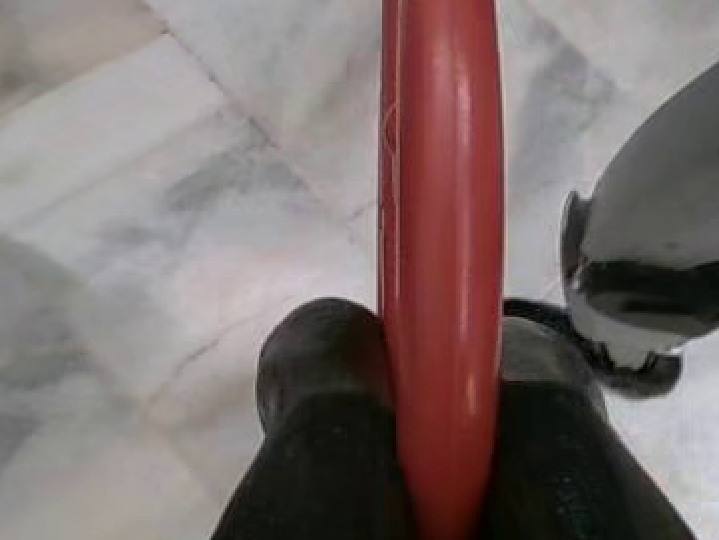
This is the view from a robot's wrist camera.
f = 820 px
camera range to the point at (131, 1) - 934 millimeters
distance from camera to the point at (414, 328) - 66 millimeters
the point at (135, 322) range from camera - 827 millimeters
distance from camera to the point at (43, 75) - 912 millimeters
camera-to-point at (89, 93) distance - 903 millimeters
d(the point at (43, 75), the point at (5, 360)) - 321 millimeters
